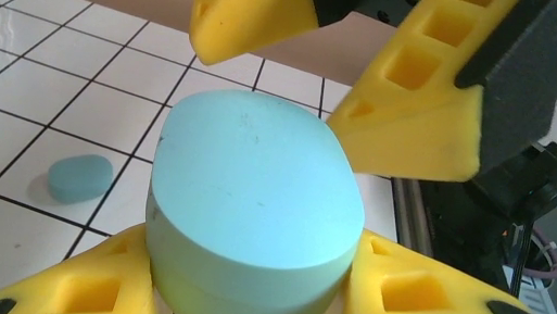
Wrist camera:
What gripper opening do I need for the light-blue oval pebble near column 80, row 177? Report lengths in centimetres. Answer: 5.7 centimetres
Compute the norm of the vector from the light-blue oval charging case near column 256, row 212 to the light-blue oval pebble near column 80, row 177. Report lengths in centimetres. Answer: 37.1 centimetres
